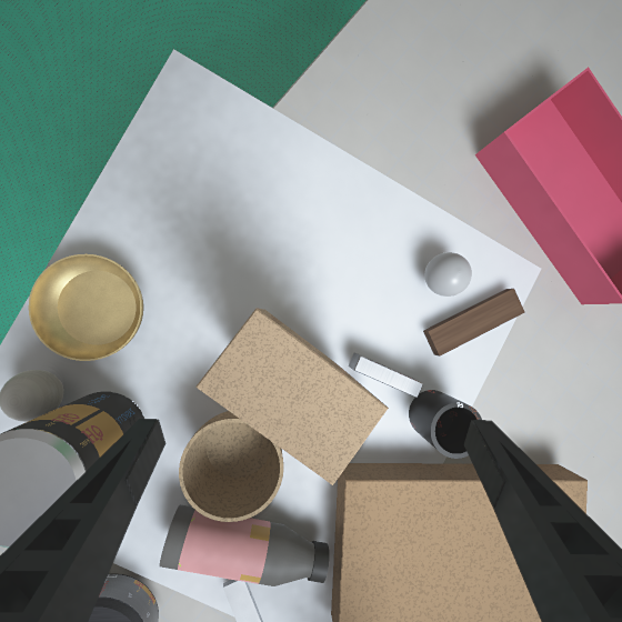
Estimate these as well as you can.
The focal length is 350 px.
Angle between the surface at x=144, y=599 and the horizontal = 90°
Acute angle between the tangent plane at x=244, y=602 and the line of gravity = 89°
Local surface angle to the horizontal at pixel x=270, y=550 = 38°
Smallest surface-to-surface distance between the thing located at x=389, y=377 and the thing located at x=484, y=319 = 3 cm
